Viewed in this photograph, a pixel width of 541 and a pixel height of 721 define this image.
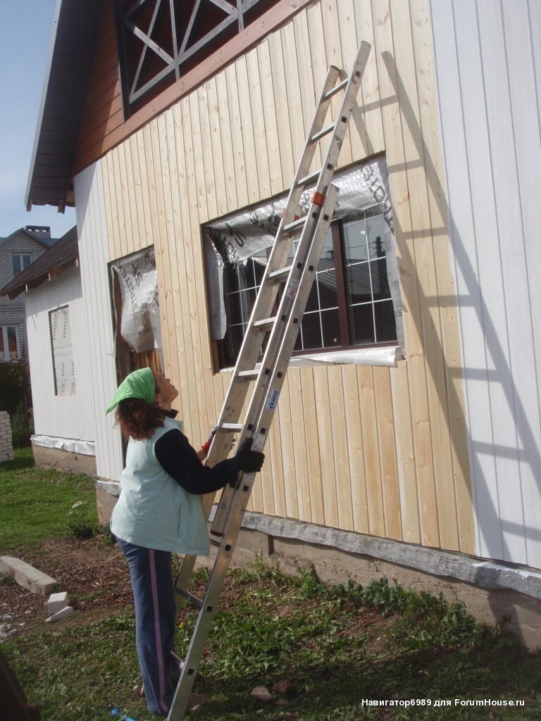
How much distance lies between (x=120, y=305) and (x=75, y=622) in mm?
3821

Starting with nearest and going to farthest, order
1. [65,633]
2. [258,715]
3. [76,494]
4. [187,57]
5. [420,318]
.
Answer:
[258,715], [420,318], [65,633], [187,57], [76,494]

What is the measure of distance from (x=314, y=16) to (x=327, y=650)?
447 centimetres

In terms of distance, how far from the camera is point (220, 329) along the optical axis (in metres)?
6.05

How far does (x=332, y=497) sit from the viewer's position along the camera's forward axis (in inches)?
193

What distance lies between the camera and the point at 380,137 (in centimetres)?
435

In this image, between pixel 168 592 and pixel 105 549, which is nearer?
pixel 168 592

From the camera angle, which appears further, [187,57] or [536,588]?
[187,57]

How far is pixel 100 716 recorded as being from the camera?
3.68 m

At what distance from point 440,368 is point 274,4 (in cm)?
362

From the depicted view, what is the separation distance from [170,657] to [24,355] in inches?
852

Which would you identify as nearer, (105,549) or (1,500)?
(105,549)

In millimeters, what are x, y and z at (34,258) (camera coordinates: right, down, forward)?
(-12515, -5390, 34000)

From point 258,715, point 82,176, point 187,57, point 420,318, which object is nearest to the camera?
point 258,715

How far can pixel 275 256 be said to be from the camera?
4.23 metres

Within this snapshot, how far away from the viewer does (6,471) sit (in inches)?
574

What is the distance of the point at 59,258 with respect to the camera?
1375cm

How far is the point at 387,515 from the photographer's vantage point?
445 centimetres

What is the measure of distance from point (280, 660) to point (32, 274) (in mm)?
12216

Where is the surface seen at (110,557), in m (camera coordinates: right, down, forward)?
(-1.73, 2.12, 6.92)

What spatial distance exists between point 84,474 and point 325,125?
9.32 metres

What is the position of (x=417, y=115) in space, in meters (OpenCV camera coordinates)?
(0.94, -1.56, 4.09)

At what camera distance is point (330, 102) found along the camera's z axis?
15.4 ft
